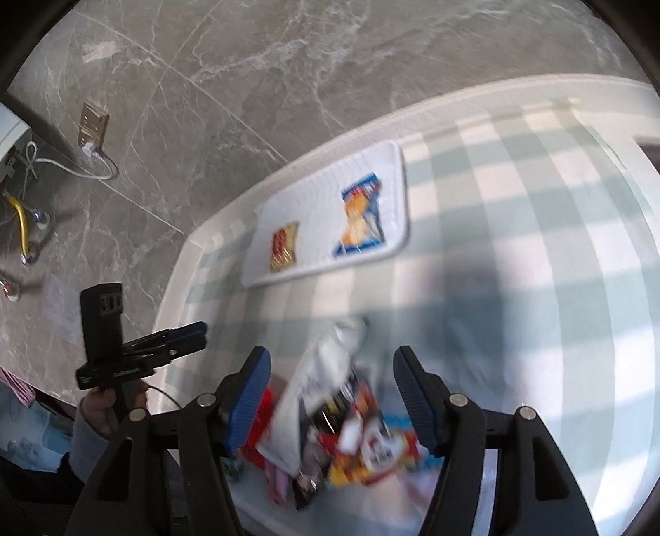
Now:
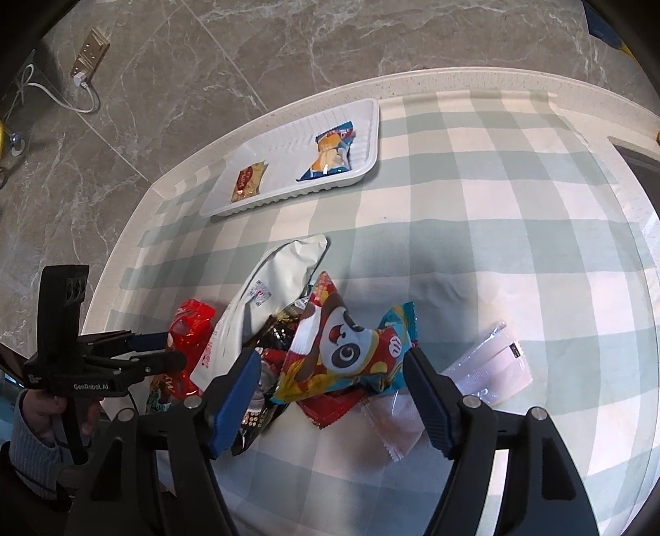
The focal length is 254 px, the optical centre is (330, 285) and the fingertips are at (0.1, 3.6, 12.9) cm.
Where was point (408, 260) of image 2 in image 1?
[443, 345]
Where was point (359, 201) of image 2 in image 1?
[394, 274]
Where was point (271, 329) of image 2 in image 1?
[322, 415]
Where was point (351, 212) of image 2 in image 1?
[387, 287]
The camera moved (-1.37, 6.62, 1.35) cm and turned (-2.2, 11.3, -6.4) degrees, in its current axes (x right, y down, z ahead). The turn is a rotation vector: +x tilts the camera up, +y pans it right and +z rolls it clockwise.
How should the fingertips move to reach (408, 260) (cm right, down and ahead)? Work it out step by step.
Same point in image 1: (443, 345)
Lens distortion: too large to triangulate
Depth ≈ 18.7 cm
Right of the camera ≈ 6.0 cm
Down from the camera ≈ -1.9 cm
From the fingertips = (right, down, depth) - fingertips = (6.0, -1.9, 18.7) - (0.1, 3.6, 12.9) = (5.9, -5.5, 5.8) cm
Between the fingers? no
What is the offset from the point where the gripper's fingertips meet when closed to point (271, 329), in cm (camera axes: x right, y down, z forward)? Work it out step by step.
Same point in image 1: (322, 415)
Lens distortion: too large to triangulate
Depth ≈ 17.8 cm
Right of the camera = (x - centre x) × depth / focal length = (271 - 330) × 17.8 / 254 = -4.1 cm
Down from the camera = (y - centre y) × depth / focal length = (329 - 285) × 17.8 / 254 = 3.1 cm
From the fingertips = (right, down, depth) - fingertips = (-4.1, 3.1, 17.8) - (0.1, 3.6, 12.9) = (-4.2, -0.5, 4.9) cm
Between the fingers? no
